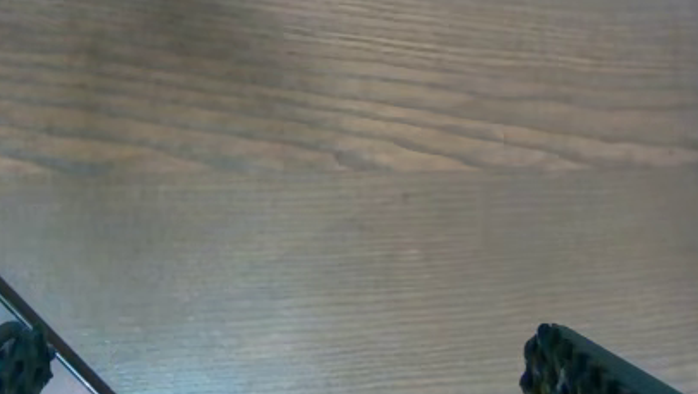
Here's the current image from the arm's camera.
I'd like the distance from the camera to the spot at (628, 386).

It's about 3.1in away.

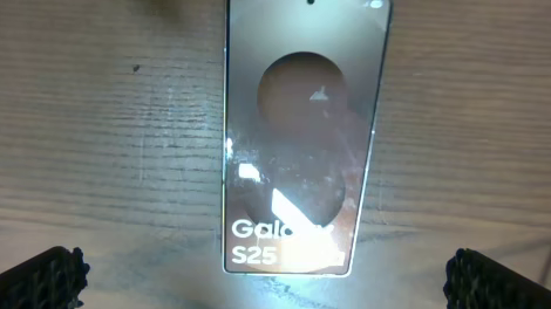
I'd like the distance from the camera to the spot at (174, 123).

It's about 7.9in away.

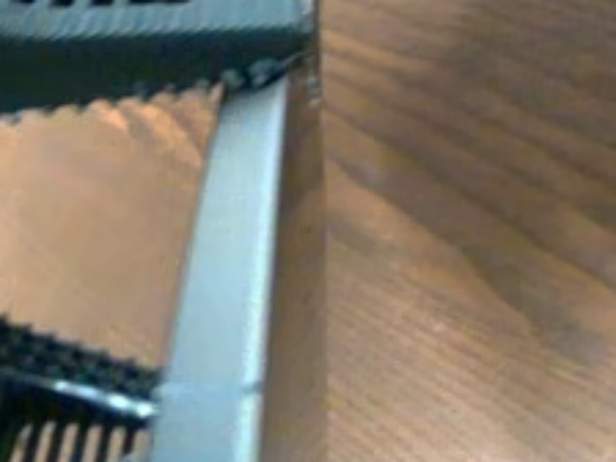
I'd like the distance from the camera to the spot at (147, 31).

It's about 4.1in away.

